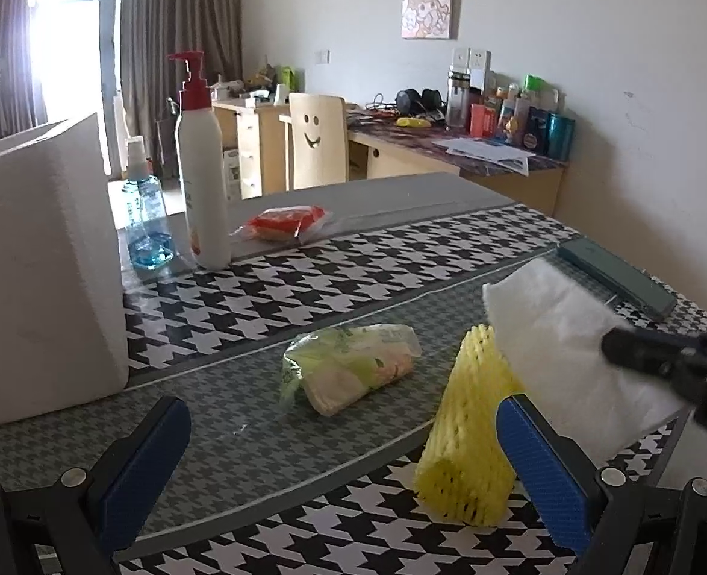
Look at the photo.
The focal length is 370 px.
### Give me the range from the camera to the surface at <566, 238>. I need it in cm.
44.4 cm

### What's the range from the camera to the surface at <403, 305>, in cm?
29.3 cm

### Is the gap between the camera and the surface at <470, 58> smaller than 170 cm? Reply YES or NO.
YES

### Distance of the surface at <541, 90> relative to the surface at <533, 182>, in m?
0.396 m

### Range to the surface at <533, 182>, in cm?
88.8 cm

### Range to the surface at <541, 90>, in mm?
982 mm

